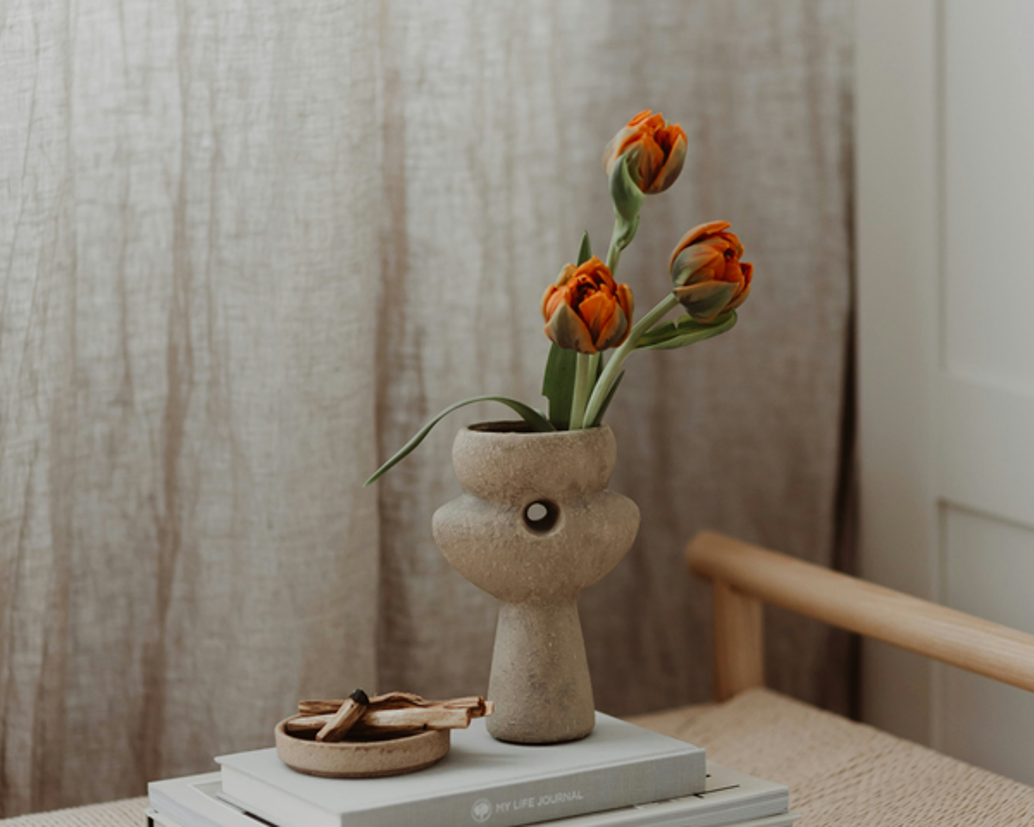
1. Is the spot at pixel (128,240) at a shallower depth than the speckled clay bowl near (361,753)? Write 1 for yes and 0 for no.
0
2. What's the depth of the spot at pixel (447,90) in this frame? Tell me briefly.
I'd say 1.53 m.
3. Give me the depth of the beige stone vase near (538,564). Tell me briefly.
Depth: 1.21 m.
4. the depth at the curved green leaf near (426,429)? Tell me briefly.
Around 1.20 m.
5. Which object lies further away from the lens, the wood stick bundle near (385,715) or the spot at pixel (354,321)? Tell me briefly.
The spot at pixel (354,321) is further away.
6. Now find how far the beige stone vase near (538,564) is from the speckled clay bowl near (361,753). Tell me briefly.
approx 0.16 m
